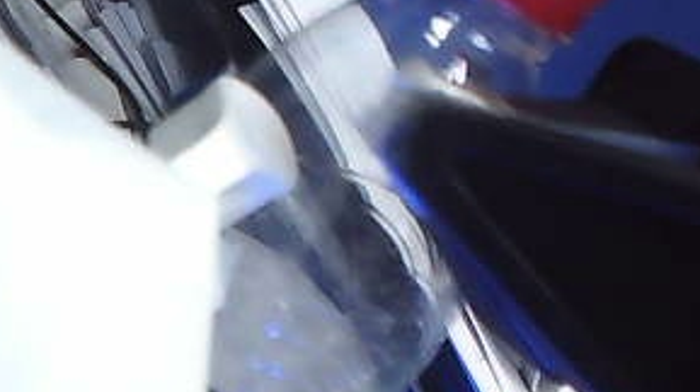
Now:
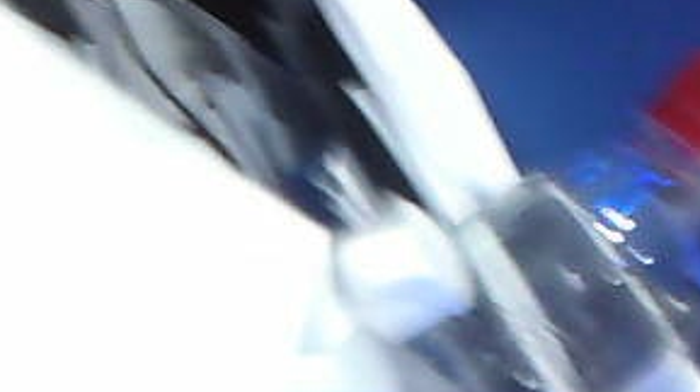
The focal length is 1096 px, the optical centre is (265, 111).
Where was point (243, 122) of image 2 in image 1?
[130, 42]
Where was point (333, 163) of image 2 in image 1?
[218, 81]
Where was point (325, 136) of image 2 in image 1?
[218, 58]
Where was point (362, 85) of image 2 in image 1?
out of view
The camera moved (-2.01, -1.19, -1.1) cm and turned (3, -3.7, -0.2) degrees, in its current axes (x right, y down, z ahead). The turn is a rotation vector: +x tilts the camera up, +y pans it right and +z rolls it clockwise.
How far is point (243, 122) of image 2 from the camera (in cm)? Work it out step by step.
Match in image 1: (130, 42)
Lens distortion: small
Corrected for the turn = (130, 42) rotated by (-3, 3.7, 0.2) degrees = (202, 99)
Disparity in x = 202 - 243 = -41 px
Pixels from centre = 202 - 265 = -63 px
Depth = (focal length * move right - pixels from centre * move ahead) / disparity = (1096 * (-2.01) - (-63) * (-1.1)) / (-41) = (-2202.96 - 69.3) / (-41) = -2272.26 / (-41) = 55.4 cm
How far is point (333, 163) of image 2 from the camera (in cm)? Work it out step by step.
Match in image 1: (218, 81)
Lens distortion: small
Corrected for the turn = (218, 81) rotated by (-3, 3.7, 0.2) degrees = (289, 138)
Disparity in x = 289 - 333 = -44 px
Pixels from centre = 289 - 265 = 24 px
Depth = (focal length * move right - pixels from centre * move ahead) / disparity = (1096 * (-2.01) - 24 * (-1.1)) / (-44) = (-2202.96 - (-26.4)) / (-44) = -2176.56 / (-44) = 49.5 cm
